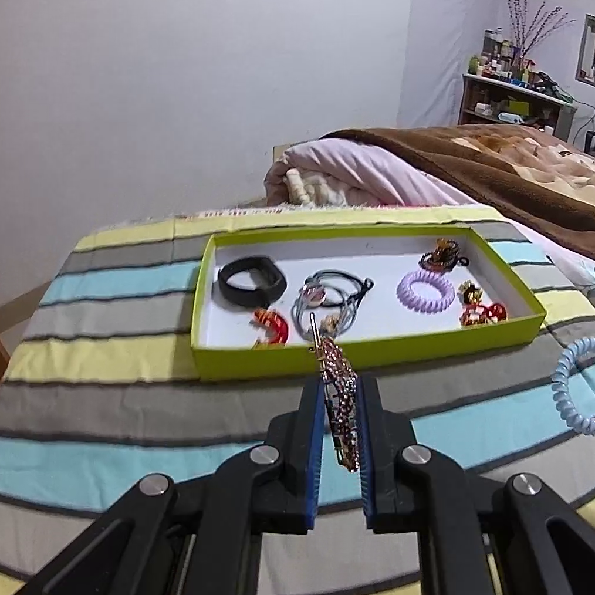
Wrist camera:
Input: Is the black wristband too wide to fit between gripper fingers opened all the way to 10 cm?
Output: no
Input: Express, in the camera's frame, the shift needed to bring the black wristband seen at column 266, row 293 to the location of the lime-green tray seen at column 214, row 362: left/right, up/down, forward/back. A rough figure will do.
Output: 2 cm left; 4 cm down; 7 cm back
